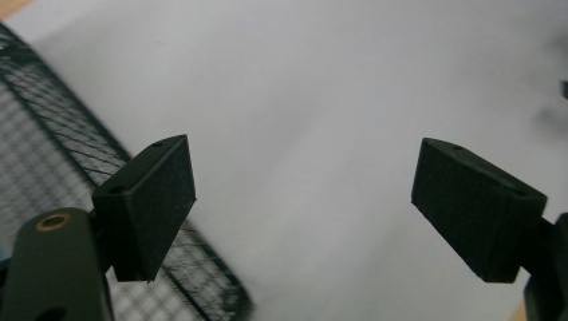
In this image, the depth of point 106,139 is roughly 24.6 centimetres.
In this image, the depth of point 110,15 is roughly 28.0 centimetres.
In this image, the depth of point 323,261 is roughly 22.4 centimetres.
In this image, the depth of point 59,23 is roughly 27.6 centimetres.
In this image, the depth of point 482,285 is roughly 21.9 centimetres.
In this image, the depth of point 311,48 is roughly 27.3 centimetres.
